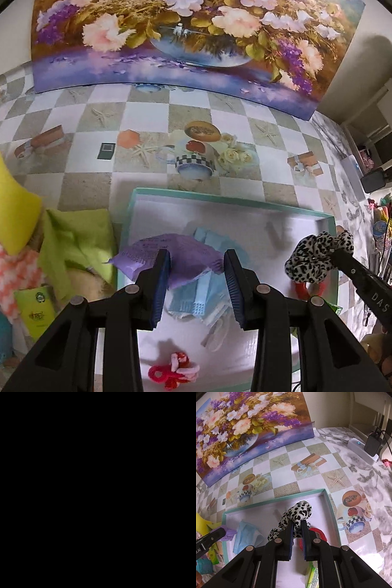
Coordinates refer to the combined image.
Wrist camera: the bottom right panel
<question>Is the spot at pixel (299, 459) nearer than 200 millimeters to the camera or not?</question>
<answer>no</answer>
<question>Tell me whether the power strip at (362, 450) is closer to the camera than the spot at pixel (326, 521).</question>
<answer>no</answer>
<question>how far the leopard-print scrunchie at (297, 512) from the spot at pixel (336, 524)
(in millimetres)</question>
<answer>84 millimeters</answer>
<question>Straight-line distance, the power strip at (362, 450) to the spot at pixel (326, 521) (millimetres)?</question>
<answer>247 millimeters</answer>
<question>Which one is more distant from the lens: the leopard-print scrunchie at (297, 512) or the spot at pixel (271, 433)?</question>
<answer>the spot at pixel (271, 433)</answer>
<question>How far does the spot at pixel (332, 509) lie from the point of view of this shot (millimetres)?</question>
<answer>157 millimeters</answer>
